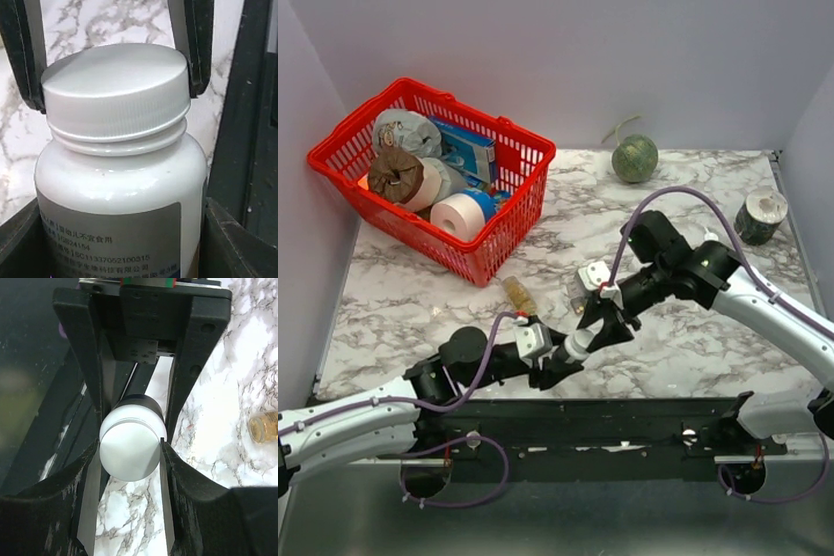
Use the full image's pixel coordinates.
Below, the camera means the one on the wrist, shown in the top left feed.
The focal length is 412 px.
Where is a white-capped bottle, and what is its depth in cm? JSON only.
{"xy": [122, 204], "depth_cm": 10.0}
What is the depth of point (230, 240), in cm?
10.1
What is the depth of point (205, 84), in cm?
11.1
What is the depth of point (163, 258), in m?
0.110
